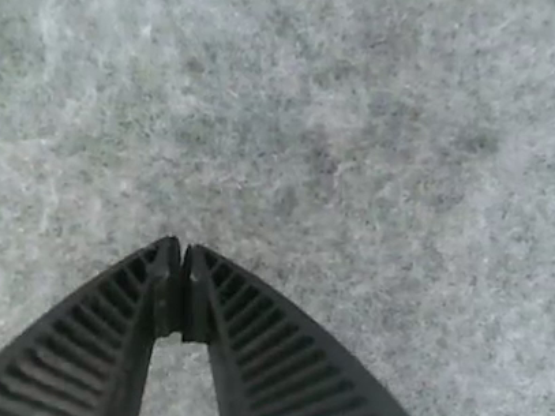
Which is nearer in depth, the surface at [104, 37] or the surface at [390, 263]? the surface at [104, 37]
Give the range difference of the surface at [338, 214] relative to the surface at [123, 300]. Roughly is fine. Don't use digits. four centimetres
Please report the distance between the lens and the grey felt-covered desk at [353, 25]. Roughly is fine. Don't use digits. fourteen centimetres
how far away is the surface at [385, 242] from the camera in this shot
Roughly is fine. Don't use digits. fifteen centimetres
